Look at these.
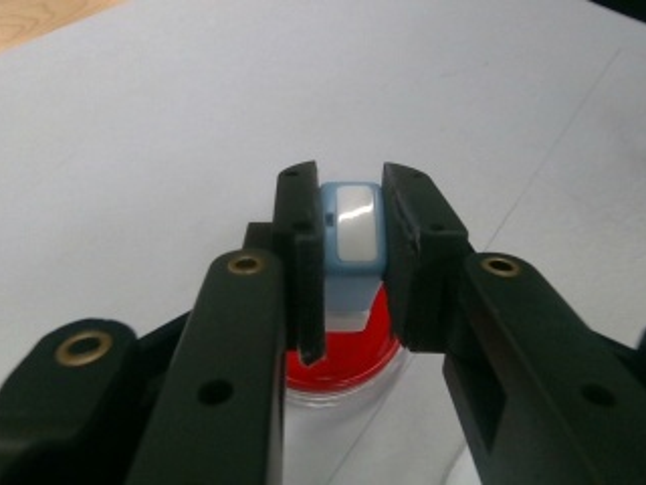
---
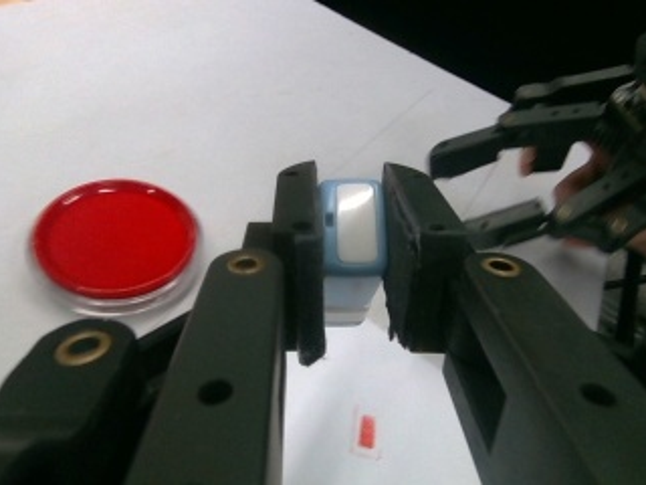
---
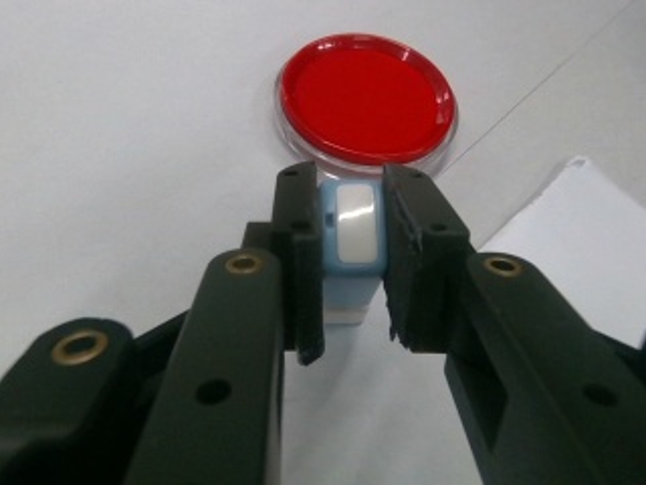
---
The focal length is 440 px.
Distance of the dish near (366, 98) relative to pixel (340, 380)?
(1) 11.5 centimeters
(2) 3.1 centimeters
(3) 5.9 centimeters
(1)
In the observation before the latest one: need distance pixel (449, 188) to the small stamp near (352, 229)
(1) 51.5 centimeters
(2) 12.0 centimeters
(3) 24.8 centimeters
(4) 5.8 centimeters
(3)
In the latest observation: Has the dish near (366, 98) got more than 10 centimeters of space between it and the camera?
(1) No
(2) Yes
(2)
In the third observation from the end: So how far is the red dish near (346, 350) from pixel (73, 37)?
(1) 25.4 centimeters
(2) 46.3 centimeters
(1)
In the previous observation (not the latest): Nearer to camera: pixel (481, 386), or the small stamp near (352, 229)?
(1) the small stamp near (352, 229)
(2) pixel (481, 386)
(2)
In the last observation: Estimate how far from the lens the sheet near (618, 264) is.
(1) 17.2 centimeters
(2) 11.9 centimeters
(1)
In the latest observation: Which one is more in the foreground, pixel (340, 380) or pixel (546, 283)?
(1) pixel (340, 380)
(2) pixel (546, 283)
(2)
